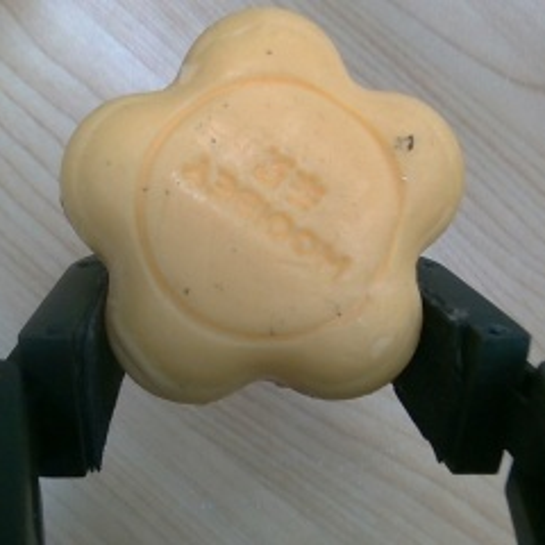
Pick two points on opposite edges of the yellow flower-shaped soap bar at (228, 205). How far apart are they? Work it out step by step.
Actual span ≈ 5.8 cm
Edge pixels: (67, 210), (459, 198)
Span in pixels = √((459 − 67)² + (210 − 198)²) = 392 px
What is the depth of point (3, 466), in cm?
5.4
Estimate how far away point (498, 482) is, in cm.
18.6
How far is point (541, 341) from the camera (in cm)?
18.4
